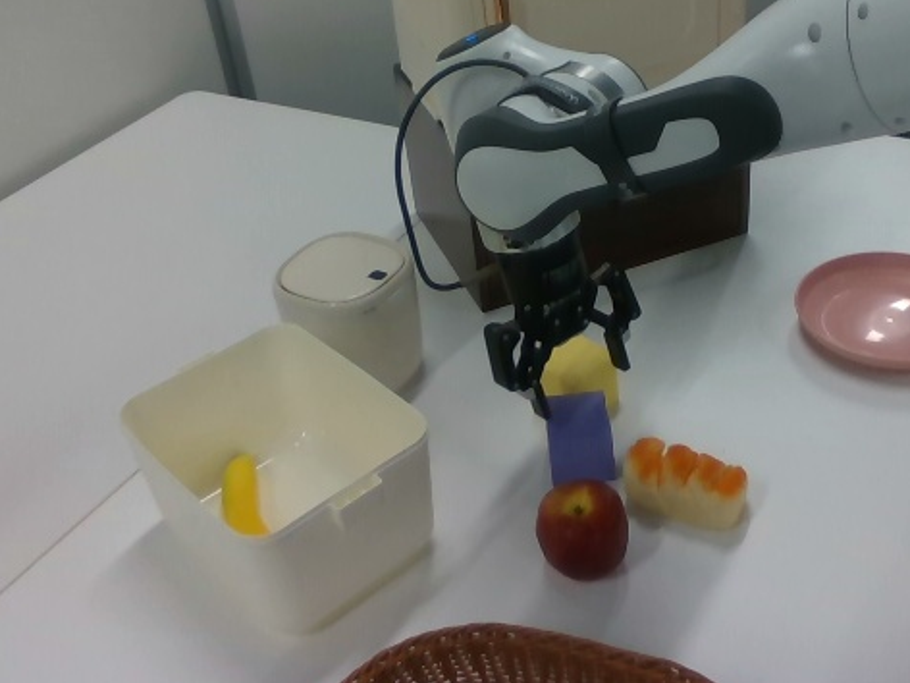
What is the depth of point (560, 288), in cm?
99.7
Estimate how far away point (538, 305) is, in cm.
100.6
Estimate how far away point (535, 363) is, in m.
1.031
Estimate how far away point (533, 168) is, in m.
0.807
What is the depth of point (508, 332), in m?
1.011
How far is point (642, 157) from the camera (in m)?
0.765
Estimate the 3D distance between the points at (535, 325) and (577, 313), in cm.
4.1
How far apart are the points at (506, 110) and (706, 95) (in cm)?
16.5
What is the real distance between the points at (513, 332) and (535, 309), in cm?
2.7
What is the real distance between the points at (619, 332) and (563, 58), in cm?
28.8
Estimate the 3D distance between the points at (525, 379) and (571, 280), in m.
0.101
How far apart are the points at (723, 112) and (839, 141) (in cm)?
8.0
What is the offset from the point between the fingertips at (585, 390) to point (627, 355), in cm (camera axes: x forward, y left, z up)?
0.4, -3.9, 3.1
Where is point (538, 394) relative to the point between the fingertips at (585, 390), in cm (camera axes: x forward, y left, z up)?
-3.7, 4.3, 0.1
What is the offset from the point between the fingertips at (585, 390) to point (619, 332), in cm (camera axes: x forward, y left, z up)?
-0.8, -3.1, 5.4
